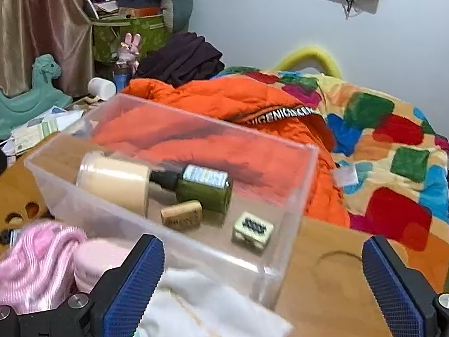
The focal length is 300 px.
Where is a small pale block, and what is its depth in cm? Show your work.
Location: (252, 229)
Edges: (234, 223), (269, 240)
Span in the image = sqrt((269 - 234)**2 + (240 - 223)**2) = 39 px
Physical span ~ 3.7 cm
Depth = focal length * physical span / span in the image = 300 * 3.7 / 39 = 28.5 cm
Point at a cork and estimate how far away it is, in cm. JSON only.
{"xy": [182, 215], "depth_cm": 27.5}
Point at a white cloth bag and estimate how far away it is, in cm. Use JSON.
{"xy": [209, 330], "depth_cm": 17.5}
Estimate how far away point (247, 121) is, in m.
0.46
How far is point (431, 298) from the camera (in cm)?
7.0
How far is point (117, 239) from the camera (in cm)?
22.9
